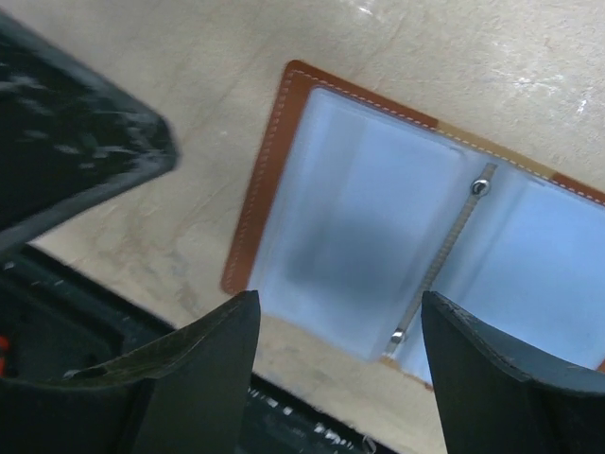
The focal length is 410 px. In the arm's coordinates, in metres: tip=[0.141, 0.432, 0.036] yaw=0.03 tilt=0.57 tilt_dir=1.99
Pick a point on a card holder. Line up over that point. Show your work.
Card holder: at (561, 264)
Where the gripper would land: (353, 281)
Gap right in the image ≈ 0.077 m
Gap up in the image ≈ 0.016 m
Image right, in the arm's axes = (cos(yaw), sin(yaw)) = (cos(0.03), sin(0.03)) = (1.000, 0.030)
Image up, in the arm's axes = (-sin(yaw), cos(yaw)) = (-0.030, 1.000)
Move = gap right × image right + gap up × image up = 0.077 × (1.000, 0.030) + 0.016 × (-0.030, 1.000) = (0.077, 0.018) m
Goal = tip + move = (0.141, 0.432) + (0.077, 0.018) = (0.218, 0.450) m
Distance to move = √(0.077² + 0.018²) = 0.079 m
Lined up before moving (within 0.02 m)? 0.079 ≥ 0.02, so no
